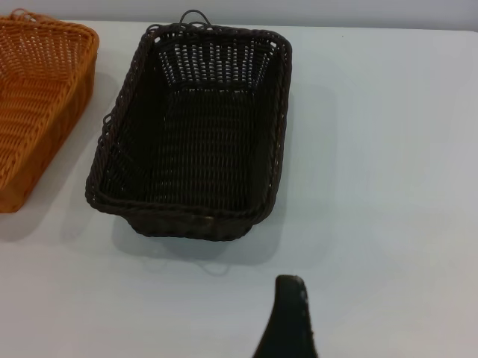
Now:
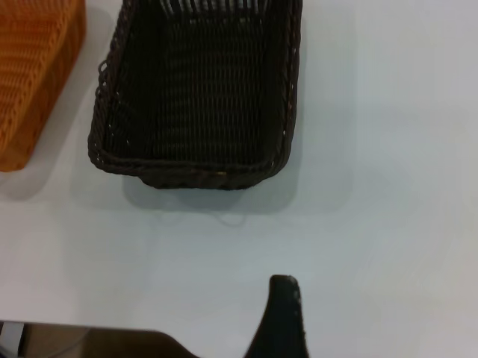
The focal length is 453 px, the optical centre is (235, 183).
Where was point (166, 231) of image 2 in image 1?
[151, 277]
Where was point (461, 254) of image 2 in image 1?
[435, 313]
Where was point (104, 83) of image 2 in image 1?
[107, 133]
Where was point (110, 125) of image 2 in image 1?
[108, 171]
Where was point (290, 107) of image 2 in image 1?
[277, 163]
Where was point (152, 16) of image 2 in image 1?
[156, 81]
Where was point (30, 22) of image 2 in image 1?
[41, 81]
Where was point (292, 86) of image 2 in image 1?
[279, 146]
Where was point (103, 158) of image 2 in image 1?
[99, 198]
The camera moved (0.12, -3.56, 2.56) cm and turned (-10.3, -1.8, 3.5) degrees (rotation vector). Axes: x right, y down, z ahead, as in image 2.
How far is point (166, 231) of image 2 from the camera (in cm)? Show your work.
In image 1: (151, 277)
Lens distortion: small
Corrected for the turn = (151, 277) rotated by (10.3, 1.8, -3.5) degrees = (171, 198)
Shift in y = 198 - 231 = -33 px
Pixels from centre = 198 - 183 = 15 px
Depth = (focal length * move down - pixels from centre * move ahead) / shift = (453 * (-3.56) - 15 * 2.56) / (-33) = (-1612.68 - 38.4) / (-33) = -1651.08 / (-33) = 50.0 cm
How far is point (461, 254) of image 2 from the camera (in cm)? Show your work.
In image 1: (435, 313)
Lens distortion: small
Corrected for the turn = (435, 313) rotated by (10.3, 1.8, -3.5) degrees = (451, 217)
Shift in y = 217 - 254 = -37 px
Pixels from centre = 217 - 183 = 34 px
Depth = (focal length * move down - pixels from centre * move ahead) / shift = (453 * (-3.56) - 34 * 2.56) / (-37) = (-1612.68 - 87.04) / (-37) = -1699.72 / (-37) = 45.9 cm
